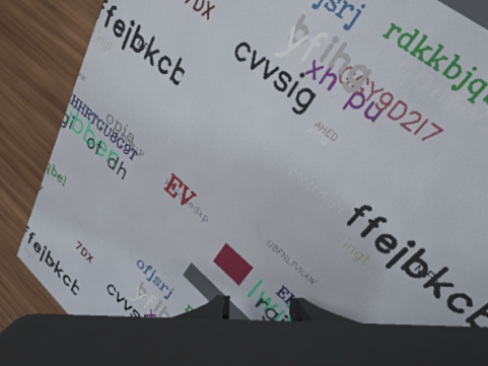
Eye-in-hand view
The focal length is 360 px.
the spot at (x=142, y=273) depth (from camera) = 19 centimetres
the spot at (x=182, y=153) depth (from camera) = 16 centimetres
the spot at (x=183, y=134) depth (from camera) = 16 centimetres
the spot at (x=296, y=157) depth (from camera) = 14 centimetres
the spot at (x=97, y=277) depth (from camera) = 20 centimetres
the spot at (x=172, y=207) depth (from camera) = 17 centimetres
